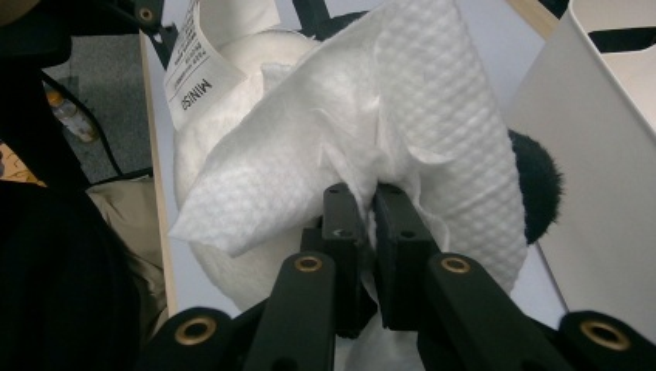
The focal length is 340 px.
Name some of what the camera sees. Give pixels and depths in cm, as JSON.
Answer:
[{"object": "bin wall", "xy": [602, 155], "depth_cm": 21.9}]

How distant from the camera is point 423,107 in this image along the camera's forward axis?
0.301ft

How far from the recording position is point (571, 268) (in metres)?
0.26

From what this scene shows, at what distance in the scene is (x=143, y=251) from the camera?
40.5cm

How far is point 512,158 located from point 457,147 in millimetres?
15

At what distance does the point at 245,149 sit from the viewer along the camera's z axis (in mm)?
103

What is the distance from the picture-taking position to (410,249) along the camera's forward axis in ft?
0.24

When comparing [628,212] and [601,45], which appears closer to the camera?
[628,212]

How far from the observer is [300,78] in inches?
3.90

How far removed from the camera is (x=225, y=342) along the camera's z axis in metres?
0.05

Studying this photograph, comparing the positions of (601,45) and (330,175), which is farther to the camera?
(601,45)

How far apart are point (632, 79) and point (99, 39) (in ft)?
5.85

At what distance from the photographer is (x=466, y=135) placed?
0.295 ft

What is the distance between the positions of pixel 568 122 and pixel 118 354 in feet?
1.50

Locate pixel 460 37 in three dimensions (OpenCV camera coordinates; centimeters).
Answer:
(3.4, -3.8, 8.6)

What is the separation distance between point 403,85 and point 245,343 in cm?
7.4

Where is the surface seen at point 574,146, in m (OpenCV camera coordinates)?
(0.180, -0.029, 0.243)

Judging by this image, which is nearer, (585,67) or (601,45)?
(585,67)
